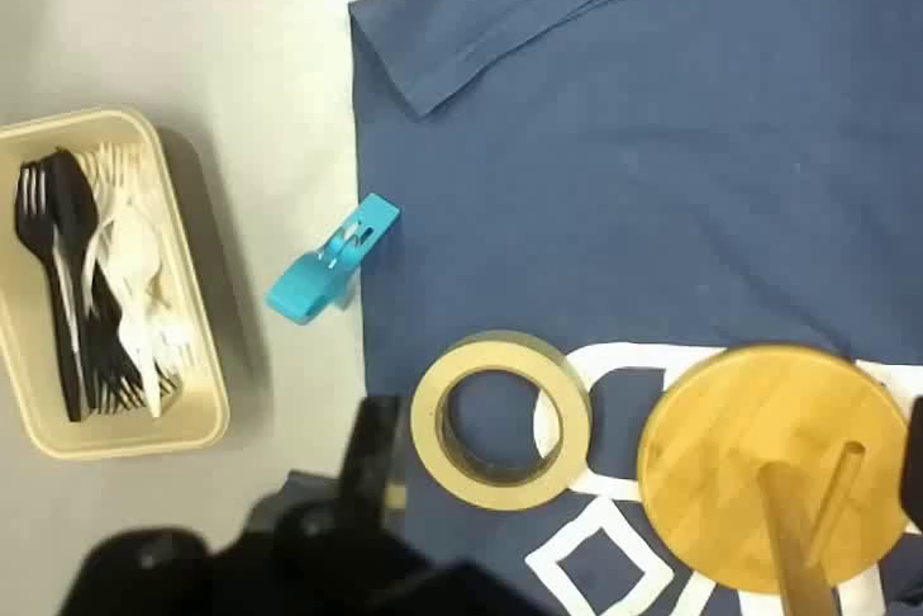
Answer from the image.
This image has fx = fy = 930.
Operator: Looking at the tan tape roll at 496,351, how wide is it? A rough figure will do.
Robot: 114 mm
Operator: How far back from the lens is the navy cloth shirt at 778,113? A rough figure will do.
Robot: 518 mm
